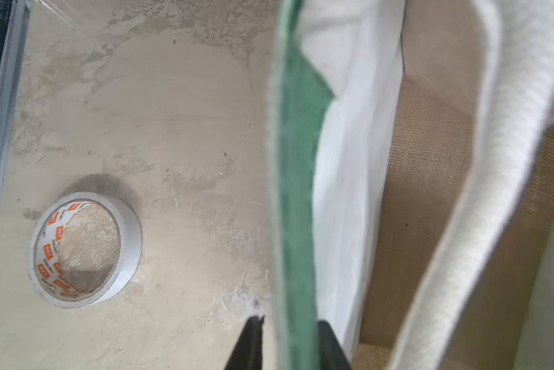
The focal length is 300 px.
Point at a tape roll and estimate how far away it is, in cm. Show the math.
Pixel: (54, 287)
Edges: (31, 238), (137, 265)
Span in the image = sqrt((137 - 31)^2 + (265 - 238)^2) = 109 px
Real span: about 9.6 cm
Distance from the camera = focal length * real span / span in the image = 300 * 9.6 / 109 = 26.4 cm
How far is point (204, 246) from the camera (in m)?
0.274
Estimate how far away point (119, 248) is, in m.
0.258
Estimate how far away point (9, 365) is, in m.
0.271
